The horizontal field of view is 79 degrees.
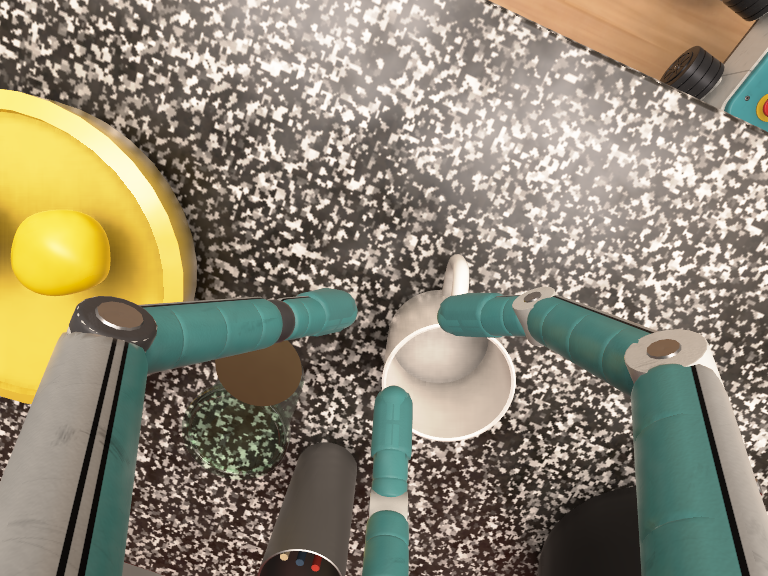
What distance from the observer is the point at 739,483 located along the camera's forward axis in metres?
0.059

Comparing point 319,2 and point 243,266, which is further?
point 243,266

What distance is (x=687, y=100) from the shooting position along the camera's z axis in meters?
0.328

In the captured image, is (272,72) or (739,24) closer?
(272,72)

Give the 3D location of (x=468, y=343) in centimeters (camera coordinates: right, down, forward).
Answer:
(7.0, 4.6, 38.4)

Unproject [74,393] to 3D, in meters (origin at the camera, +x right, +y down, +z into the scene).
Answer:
(-0.046, 0.016, 0.069)

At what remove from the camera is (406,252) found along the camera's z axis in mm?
369

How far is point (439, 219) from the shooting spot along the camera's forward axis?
0.360 m

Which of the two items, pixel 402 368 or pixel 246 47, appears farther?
pixel 402 368

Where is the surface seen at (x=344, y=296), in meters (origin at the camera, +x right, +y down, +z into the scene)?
(-0.014, 0.003, 0.165)

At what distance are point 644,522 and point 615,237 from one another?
0.338 meters

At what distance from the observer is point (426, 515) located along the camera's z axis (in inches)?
17.55

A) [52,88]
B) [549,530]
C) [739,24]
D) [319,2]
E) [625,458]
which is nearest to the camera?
[319,2]

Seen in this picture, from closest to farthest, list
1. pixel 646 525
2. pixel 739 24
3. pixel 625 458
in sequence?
pixel 646 525, pixel 625 458, pixel 739 24

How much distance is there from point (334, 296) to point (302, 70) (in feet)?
0.779

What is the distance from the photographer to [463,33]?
32.1 centimetres

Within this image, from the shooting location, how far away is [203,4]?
32.1 cm

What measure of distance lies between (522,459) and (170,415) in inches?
12.71

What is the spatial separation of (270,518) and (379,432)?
13.75 inches

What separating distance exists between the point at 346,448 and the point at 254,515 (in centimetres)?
12.2

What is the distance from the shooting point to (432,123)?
0.339m

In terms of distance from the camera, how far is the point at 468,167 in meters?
0.347

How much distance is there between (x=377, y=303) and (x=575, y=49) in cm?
23.3
